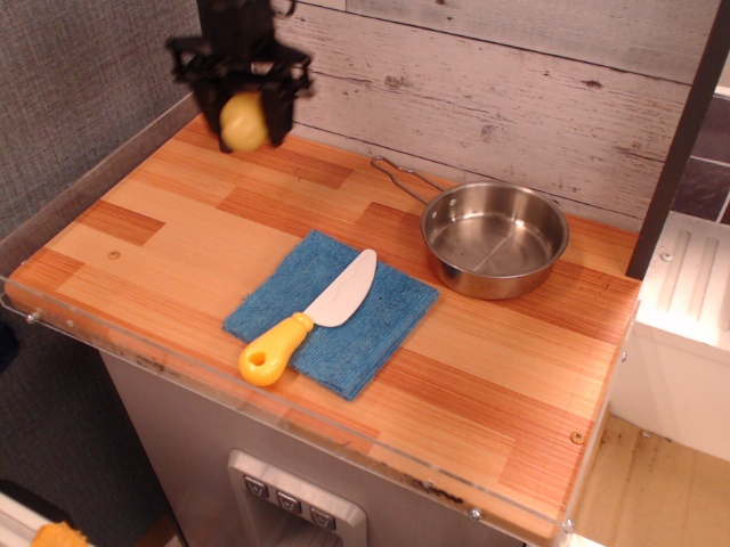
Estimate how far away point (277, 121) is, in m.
0.470
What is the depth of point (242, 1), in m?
0.418
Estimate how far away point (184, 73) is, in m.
0.477
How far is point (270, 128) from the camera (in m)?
0.477
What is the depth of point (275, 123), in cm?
47.2
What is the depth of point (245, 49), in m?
0.440
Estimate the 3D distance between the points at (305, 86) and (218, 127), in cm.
7.7
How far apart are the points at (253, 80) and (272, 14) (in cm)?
4.5
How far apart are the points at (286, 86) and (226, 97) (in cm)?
5.9
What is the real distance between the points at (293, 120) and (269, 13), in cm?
7.4
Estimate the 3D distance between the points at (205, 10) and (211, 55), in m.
0.031
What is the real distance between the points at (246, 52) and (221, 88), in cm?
5.1
